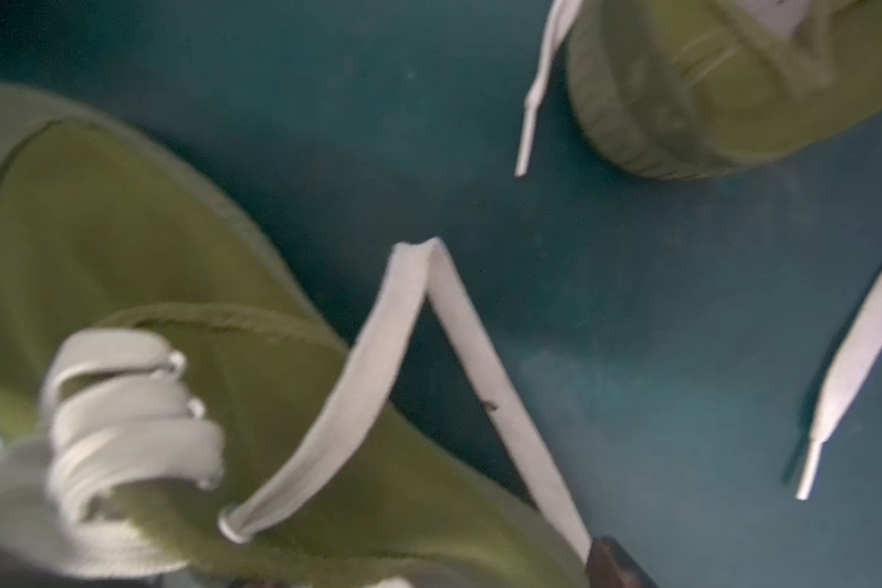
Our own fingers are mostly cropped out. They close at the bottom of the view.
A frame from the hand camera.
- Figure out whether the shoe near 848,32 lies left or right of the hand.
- right
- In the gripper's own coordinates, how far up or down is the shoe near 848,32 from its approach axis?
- up 97 millimetres
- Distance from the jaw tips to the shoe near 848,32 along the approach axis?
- roughly 53 millimetres
